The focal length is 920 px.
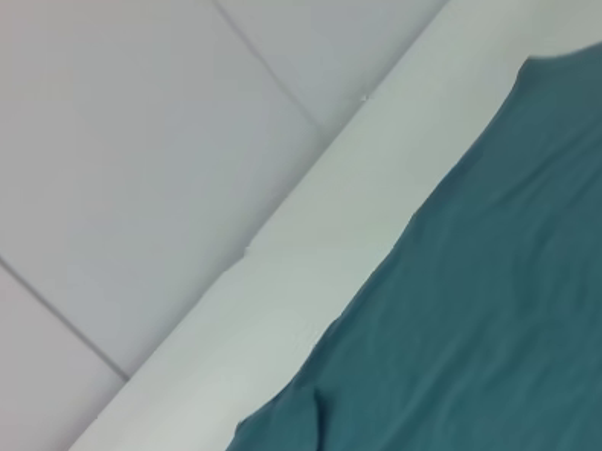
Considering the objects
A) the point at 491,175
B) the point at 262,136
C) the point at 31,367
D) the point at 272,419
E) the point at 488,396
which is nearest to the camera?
the point at 488,396

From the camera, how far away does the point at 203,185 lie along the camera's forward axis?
107.9 cm

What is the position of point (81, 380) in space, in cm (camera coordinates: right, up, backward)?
(-22.8, -16.2, -98.3)

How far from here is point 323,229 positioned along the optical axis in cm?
91.9

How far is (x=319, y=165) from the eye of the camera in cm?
111.0

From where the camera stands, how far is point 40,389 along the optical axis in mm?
960

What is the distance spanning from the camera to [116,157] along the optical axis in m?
1.029

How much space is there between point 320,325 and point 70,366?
1.183 feet

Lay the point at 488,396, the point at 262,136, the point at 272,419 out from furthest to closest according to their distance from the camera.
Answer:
the point at 262,136 > the point at 272,419 > the point at 488,396

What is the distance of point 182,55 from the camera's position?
1.081 meters

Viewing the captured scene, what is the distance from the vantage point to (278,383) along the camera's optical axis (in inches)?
27.75

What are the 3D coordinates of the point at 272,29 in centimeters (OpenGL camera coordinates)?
(-3.4, 23.7, -114.6)

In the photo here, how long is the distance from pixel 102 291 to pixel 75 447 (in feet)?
0.542

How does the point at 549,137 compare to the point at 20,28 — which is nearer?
the point at 549,137

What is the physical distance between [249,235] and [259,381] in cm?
38.6

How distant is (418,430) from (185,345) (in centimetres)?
46.9

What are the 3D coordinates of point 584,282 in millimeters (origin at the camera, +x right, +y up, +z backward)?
(160, -32, -510)

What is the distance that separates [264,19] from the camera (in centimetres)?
114.2

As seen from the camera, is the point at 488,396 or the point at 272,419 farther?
the point at 272,419

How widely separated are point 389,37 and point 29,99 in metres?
0.483

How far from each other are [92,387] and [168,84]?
34.7 cm

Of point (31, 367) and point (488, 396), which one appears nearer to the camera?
point (488, 396)

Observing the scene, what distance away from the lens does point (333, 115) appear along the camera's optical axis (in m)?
1.185
